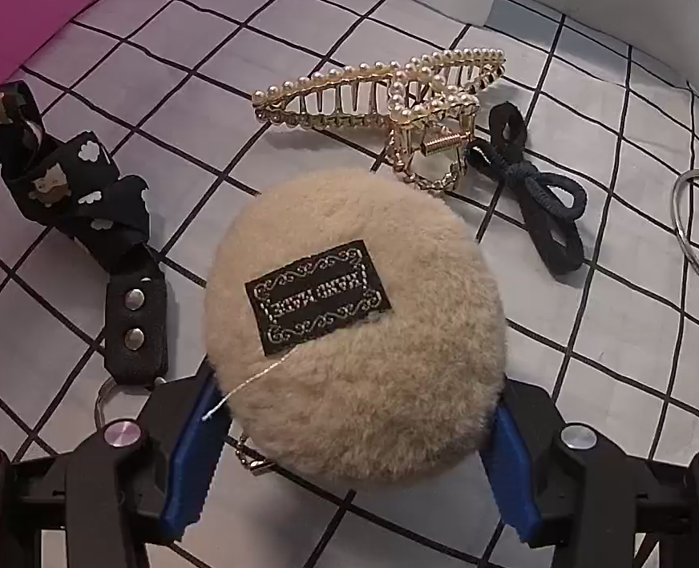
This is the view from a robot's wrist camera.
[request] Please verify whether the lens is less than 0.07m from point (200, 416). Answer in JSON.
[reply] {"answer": false}
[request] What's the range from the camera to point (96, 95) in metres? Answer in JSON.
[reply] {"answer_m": 0.189}
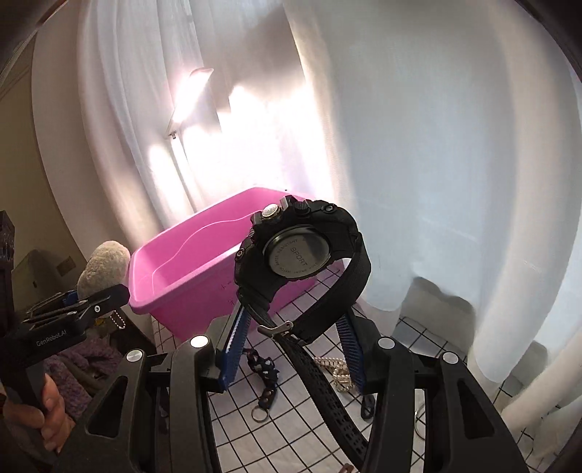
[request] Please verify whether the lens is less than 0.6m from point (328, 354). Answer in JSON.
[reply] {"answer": true}
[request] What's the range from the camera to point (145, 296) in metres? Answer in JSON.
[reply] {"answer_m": 0.298}
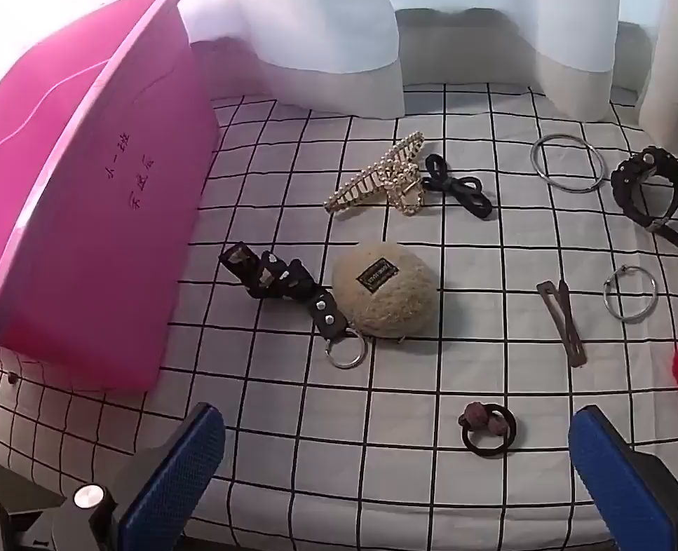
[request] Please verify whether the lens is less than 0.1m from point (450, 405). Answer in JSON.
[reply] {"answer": false}
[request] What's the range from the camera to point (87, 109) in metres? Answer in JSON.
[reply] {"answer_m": 0.211}
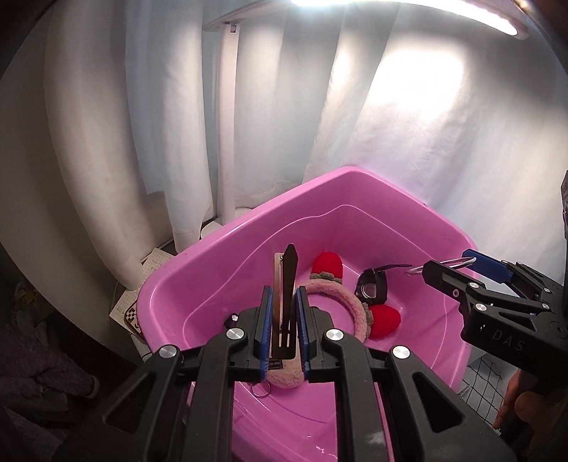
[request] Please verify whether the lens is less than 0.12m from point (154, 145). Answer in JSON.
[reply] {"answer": false}
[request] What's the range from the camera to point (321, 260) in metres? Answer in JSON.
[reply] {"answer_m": 0.388}
